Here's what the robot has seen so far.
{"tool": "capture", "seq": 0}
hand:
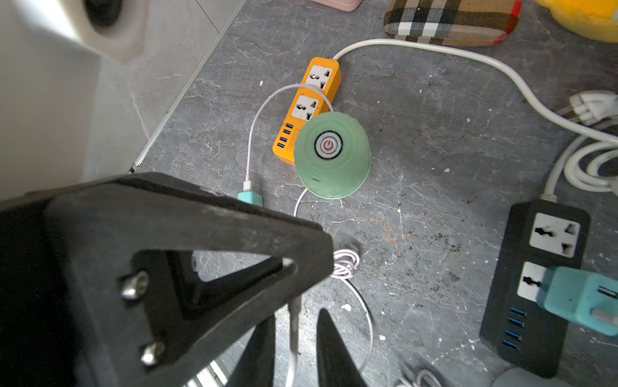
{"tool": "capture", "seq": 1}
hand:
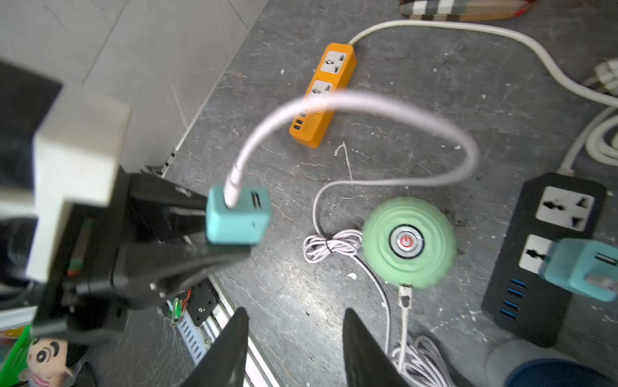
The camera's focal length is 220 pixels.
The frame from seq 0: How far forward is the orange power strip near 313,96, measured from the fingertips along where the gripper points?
29.4 cm.
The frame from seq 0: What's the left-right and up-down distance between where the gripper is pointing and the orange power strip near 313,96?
That's 2.1 cm to the right and 6.5 cm up.
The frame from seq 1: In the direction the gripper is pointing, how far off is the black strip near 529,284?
I'd say 9.6 cm.
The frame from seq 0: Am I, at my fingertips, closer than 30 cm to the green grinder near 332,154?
yes
